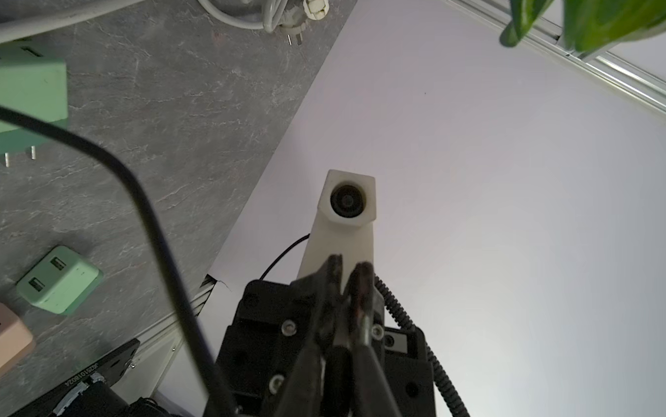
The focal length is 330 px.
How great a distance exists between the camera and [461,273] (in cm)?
65.7

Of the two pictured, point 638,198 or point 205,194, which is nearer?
point 205,194

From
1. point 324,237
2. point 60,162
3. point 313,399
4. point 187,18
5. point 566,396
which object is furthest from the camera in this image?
point 566,396

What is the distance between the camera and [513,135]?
614mm

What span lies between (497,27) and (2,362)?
77.0 centimetres

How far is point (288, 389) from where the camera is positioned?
76 mm

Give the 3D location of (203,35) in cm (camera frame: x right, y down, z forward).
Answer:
(-11.4, -14.3, 27.8)

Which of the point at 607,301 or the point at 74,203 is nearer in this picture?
the point at 74,203

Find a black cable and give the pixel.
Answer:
(136, 190)

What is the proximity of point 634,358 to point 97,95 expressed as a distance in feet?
2.877

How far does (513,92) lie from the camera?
605 mm

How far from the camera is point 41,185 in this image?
0.732 ft

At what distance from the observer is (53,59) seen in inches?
6.49

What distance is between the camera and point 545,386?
0.661 metres

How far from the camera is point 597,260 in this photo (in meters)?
0.621

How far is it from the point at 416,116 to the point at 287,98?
0.855ft

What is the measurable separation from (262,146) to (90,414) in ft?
1.262

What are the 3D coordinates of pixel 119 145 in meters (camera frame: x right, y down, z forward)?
(-0.175, -0.049, 0.265)
